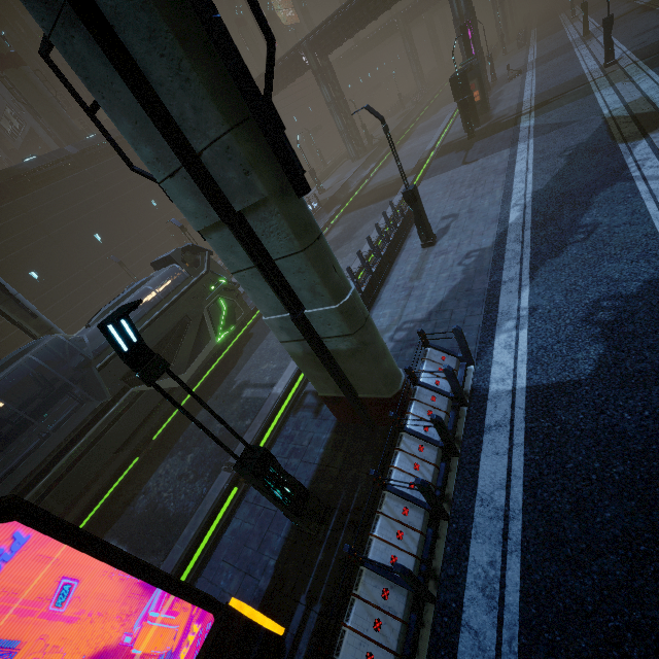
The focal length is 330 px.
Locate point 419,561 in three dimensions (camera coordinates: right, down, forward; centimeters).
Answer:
(145, 372, 529)

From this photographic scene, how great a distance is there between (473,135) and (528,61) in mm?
21304

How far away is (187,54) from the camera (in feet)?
12.4

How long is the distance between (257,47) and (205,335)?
189 feet

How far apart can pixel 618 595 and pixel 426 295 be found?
329 inches

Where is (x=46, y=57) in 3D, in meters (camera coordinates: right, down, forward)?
(-4.27, -4.11, 4.98)

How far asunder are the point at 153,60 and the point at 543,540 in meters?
8.35

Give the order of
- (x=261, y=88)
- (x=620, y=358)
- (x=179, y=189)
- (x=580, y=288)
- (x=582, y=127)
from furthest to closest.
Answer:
(x=261, y=88)
(x=582, y=127)
(x=580, y=288)
(x=620, y=358)
(x=179, y=189)

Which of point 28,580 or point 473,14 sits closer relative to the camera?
point 28,580

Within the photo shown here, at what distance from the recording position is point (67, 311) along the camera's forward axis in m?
25.9

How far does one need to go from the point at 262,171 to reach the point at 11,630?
1569 centimetres

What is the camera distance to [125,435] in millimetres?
12492

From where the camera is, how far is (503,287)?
9.58 meters

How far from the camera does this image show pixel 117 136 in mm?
30422

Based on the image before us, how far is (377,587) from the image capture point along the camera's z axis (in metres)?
4.96

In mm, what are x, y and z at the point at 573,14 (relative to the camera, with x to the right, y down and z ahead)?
(29793, -38486, 40312)

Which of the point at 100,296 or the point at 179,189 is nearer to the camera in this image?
the point at 179,189

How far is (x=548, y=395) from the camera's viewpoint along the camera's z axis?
21.4ft

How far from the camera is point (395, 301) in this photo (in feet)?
38.7

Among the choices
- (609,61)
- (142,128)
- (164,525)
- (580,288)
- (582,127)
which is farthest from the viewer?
(609,61)

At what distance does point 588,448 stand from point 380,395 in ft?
11.9

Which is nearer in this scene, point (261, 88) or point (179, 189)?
point (179, 189)

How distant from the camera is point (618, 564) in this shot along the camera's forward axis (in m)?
4.36
